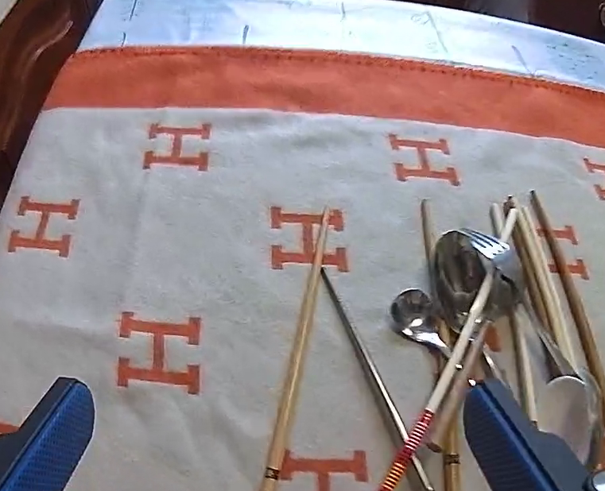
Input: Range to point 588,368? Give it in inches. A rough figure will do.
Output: roughly 11 inches
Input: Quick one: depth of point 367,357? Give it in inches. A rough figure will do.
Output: roughly 10 inches
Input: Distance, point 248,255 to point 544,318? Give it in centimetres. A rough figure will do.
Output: roughly 19 centimetres
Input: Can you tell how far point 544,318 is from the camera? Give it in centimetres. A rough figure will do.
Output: roughly 28 centimetres
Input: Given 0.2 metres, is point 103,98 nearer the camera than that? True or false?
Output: false
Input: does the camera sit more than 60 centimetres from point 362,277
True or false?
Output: false
